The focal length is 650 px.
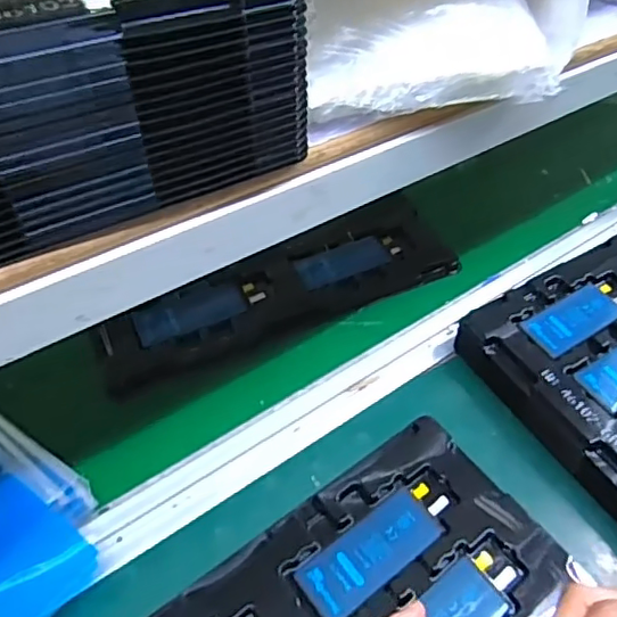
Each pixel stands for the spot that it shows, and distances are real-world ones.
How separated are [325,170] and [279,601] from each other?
266mm

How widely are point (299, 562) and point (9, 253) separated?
261mm

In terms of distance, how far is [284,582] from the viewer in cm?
42.7

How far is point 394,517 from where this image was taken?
454mm

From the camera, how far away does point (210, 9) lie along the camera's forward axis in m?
0.280

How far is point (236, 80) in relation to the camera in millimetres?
307

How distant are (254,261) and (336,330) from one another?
110mm

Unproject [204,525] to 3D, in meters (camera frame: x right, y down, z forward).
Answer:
(-0.068, 0.147, 0.469)

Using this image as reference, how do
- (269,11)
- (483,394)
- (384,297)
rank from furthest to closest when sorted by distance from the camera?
(384,297) > (483,394) > (269,11)

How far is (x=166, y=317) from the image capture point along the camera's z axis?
582 millimetres

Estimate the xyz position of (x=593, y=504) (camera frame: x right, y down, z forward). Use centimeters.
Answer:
(21.0, 14.3, 46.3)

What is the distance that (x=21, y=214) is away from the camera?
29.7cm

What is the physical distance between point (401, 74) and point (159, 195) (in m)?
0.156

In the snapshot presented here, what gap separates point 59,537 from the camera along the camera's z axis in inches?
16.79

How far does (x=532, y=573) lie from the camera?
42.3cm

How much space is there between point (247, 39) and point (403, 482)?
31.8 centimetres

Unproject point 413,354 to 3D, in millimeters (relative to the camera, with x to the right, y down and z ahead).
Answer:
(93, 39, 560)

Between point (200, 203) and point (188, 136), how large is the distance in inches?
1.60

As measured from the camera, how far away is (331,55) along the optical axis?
14.37 inches

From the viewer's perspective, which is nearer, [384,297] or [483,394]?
[483,394]

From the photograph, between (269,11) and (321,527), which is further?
(321,527)

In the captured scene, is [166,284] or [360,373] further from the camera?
[360,373]

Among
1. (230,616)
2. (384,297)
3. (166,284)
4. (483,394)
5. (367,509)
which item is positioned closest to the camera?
(166,284)
